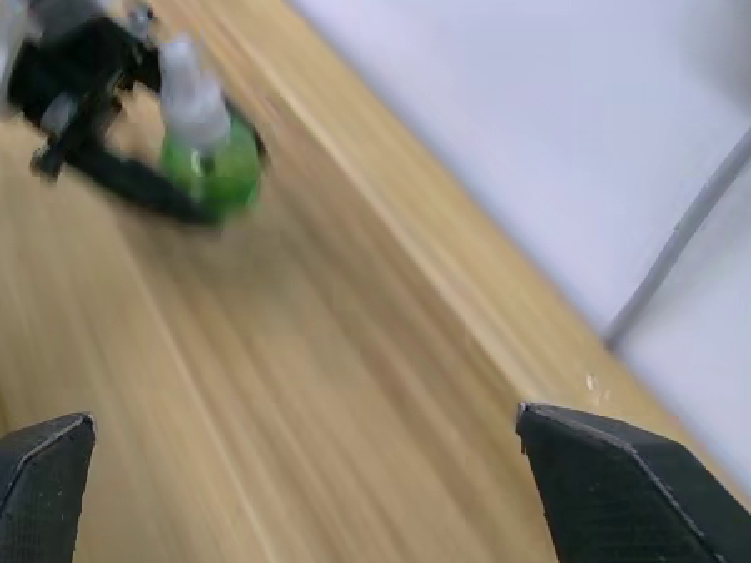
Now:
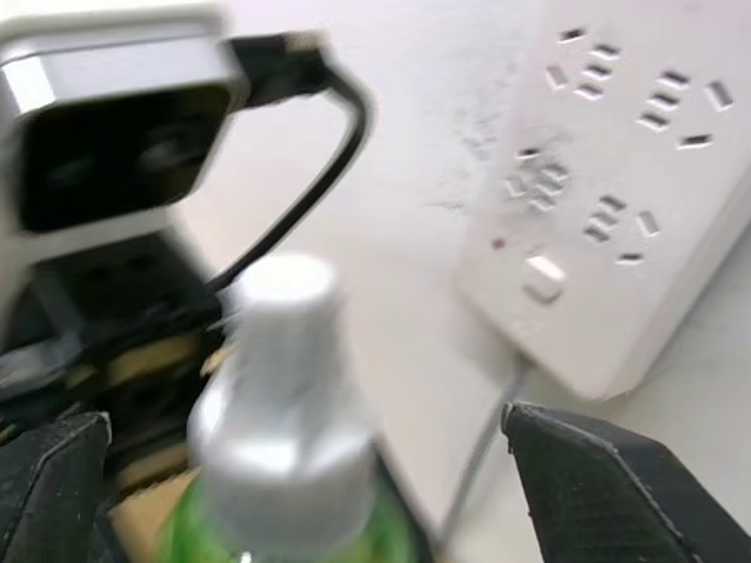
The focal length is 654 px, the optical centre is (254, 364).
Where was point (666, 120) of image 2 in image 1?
out of view
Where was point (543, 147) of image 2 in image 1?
out of view
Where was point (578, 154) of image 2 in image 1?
out of view
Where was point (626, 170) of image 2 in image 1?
out of view
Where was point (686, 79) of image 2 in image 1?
out of view
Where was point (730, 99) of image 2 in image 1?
out of view
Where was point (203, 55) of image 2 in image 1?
out of view
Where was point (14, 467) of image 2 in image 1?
on the gripper
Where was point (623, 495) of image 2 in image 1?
on the gripper
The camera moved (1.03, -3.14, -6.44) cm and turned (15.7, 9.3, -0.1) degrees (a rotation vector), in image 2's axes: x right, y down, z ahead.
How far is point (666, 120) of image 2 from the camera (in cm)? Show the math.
Match in image 1: out of view, so can't triangulate
Depth by eye ≈ 19.5 cm
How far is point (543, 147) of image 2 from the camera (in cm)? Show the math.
Match in image 1: out of view, so can't triangulate
Depth by eye ≈ 23.4 cm
